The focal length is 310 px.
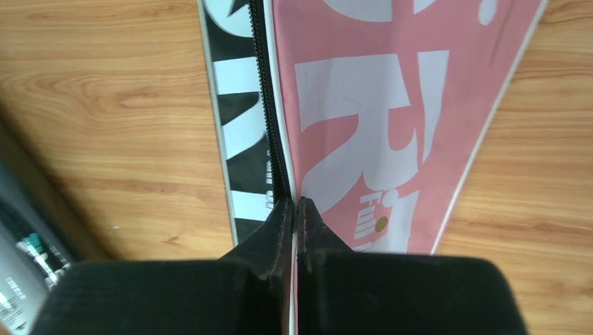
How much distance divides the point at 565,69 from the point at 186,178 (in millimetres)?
339

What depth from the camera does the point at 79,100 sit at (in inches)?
12.63

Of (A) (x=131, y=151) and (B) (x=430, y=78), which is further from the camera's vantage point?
(A) (x=131, y=151)

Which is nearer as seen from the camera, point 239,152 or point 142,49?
point 239,152

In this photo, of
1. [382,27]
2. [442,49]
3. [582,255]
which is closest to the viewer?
[382,27]

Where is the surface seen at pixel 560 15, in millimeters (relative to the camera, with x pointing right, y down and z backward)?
(188, -108, -216)

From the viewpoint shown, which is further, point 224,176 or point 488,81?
point 224,176

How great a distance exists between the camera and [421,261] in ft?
0.112

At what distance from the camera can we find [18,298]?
0.342 m

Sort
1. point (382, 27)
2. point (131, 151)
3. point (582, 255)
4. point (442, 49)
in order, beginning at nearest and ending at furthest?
1. point (382, 27)
2. point (442, 49)
3. point (582, 255)
4. point (131, 151)

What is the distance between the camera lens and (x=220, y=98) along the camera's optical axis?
0.265 metres

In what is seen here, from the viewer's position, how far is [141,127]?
0.313m

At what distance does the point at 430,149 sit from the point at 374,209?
7.0 cm

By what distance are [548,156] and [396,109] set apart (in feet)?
0.435

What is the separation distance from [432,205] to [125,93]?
1.032 ft

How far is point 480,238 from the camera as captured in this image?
0.884 ft

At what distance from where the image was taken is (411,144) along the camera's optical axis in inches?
9.41

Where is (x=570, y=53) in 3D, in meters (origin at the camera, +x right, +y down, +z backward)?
(0.199, -0.083, -0.220)

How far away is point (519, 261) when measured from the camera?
26.8 cm

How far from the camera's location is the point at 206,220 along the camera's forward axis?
0.327 m

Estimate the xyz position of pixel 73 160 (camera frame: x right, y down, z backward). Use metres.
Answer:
(-0.256, -0.008, -0.344)

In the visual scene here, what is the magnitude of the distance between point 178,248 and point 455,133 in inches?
12.03

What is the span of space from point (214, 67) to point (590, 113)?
0.970ft
